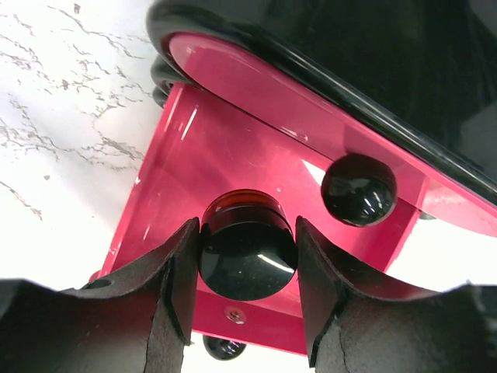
[request] If the camera were centred on the black knob @ (359, 189) and should pan to centre the round black jar @ (248, 264), which pan direction would be an error, left or right?
[reply] right
[request] Which way would a fan aimed from the round black jar @ (248, 264) at the black knob @ (359, 189) push the air, left or right as seen by the camera?
[reply] right
[request] Scanning the photo bottom row first and moving up, which gets encountered earlier, the round black jar @ (248, 264) or the black knob @ (359, 189)?
[reply] the round black jar
